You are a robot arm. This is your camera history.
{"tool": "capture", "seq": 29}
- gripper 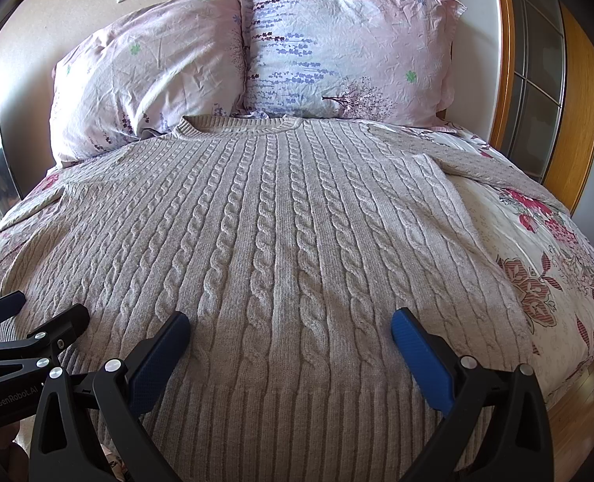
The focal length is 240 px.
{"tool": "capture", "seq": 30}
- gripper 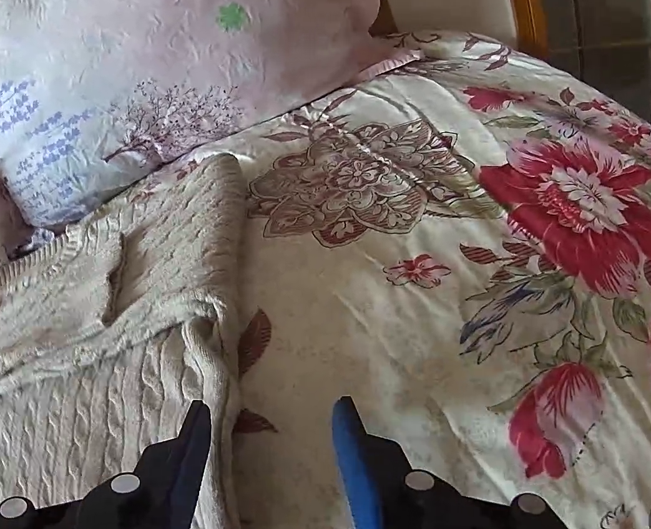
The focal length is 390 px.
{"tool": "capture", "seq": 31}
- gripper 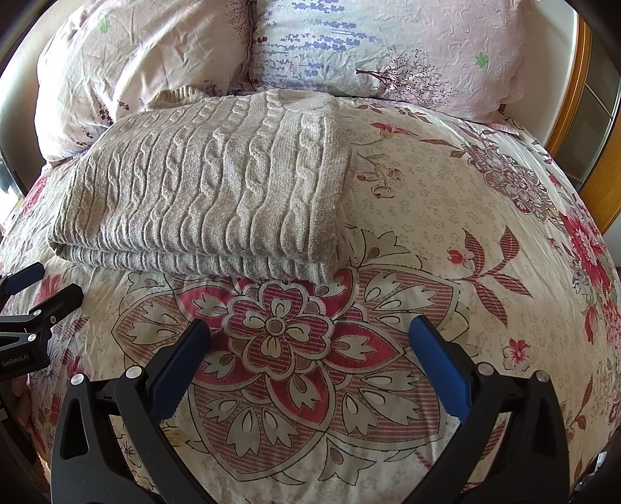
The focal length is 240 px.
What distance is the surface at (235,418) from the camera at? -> 8.7 centimetres
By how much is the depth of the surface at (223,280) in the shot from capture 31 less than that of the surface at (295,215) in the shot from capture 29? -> 4.7 centimetres
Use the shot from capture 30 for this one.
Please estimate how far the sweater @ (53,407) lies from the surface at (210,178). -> 18.0 centimetres
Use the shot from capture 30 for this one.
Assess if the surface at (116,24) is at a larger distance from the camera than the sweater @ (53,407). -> Yes
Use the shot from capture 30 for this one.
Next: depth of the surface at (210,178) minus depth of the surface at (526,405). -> 13.6 centimetres
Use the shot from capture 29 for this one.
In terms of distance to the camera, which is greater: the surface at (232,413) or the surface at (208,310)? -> The surface at (208,310)
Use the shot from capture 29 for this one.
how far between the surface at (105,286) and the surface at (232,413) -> 11.6 centimetres
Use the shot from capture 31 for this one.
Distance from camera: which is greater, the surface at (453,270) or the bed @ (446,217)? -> The bed @ (446,217)
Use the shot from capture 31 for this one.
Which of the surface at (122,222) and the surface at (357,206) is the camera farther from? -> The surface at (357,206)
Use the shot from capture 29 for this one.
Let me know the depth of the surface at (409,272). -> 13.3 centimetres
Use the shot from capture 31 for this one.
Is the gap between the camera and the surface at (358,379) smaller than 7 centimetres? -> No
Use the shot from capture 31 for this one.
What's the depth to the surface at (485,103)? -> 23.2 centimetres
